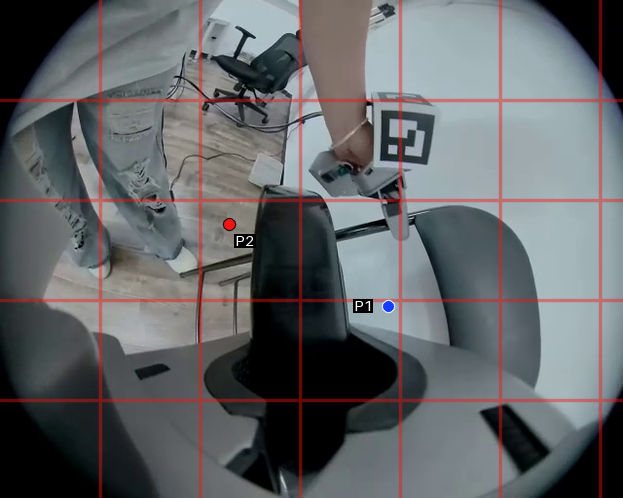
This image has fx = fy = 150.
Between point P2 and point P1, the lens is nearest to point P1.
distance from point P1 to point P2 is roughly 81.0 centimetres
